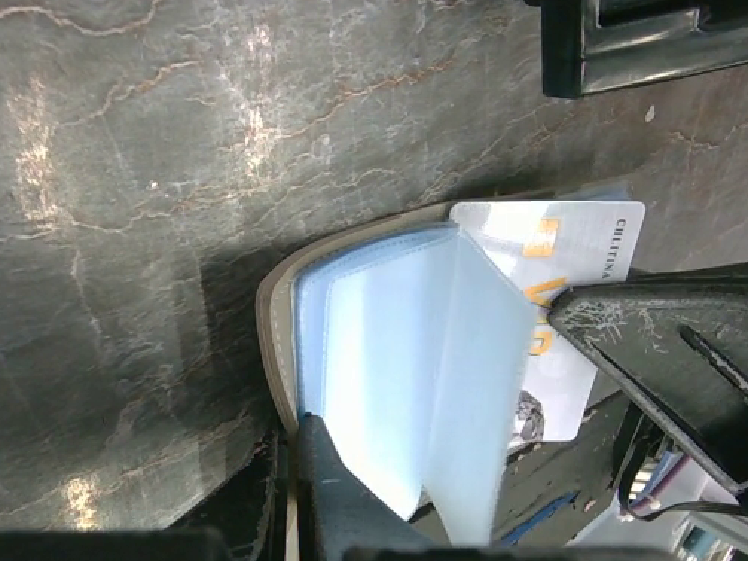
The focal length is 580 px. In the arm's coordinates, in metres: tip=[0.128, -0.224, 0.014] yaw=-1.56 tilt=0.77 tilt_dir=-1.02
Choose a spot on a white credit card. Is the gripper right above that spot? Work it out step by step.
White credit card: at (552, 244)
Going straight down, the gripper lands at: (272, 419)
Gap right in the image ≈ 0.081 m
Gap up in the image ≈ 0.037 m
Image right, in the arm's axes = (cos(yaw), sin(yaw)) = (cos(-1.56), sin(-1.56)) = (0.011, -1.000)
Image up, in the arm's axes = (-sin(yaw), cos(yaw)) = (1.000, 0.011)
Move = gap right * image right + gap up * image up = 0.081 * (0.011, -1.000) + 0.037 * (1.000, 0.011) = (0.038, -0.081) m
New position = tip + move = (0.128, -0.224) + (0.038, -0.081) = (0.166, -0.305) m
Distance to move = sqrt(0.038^2 + (-0.081)^2) = 0.089 m
Lined up (within 0.02 m)? 0.089 >= 0.02, so no
